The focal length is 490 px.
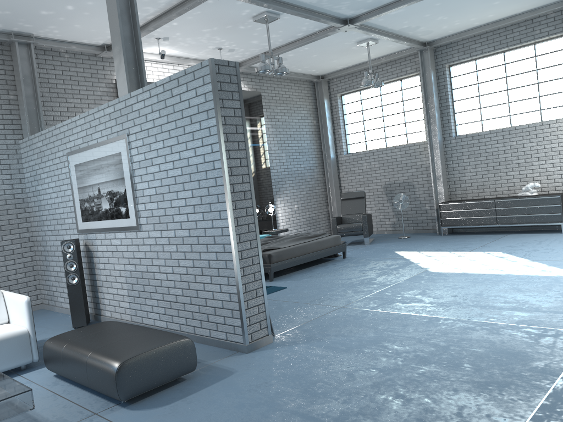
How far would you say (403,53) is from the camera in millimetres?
10484

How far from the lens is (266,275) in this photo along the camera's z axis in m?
7.82

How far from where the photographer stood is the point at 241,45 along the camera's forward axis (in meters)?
8.81

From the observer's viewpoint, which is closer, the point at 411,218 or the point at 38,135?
the point at 38,135

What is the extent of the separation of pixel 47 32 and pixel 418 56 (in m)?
7.24

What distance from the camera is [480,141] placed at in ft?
32.1

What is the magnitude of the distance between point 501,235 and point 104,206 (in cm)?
712

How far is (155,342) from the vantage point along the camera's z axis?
360cm

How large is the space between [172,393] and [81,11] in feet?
17.4

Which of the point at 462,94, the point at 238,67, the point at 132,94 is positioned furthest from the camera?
the point at 462,94

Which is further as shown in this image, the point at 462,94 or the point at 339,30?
the point at 462,94

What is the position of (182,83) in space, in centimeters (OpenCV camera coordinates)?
(-88, -113, 434)

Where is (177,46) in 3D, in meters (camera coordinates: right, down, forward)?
(-1.80, -2.84, 8.41)

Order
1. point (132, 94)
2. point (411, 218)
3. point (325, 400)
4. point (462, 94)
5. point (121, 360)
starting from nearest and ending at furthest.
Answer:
point (325, 400)
point (121, 360)
point (132, 94)
point (462, 94)
point (411, 218)

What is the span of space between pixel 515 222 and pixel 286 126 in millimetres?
5297

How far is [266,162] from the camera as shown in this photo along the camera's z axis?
10.6 m

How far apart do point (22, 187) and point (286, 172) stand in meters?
5.70

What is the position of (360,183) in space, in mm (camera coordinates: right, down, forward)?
(1920, -662, 11866)

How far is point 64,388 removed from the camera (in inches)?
151

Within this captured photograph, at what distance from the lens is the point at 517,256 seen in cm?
693

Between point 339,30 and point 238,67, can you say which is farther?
point 339,30

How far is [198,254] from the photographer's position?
4469mm

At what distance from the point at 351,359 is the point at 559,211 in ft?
21.4
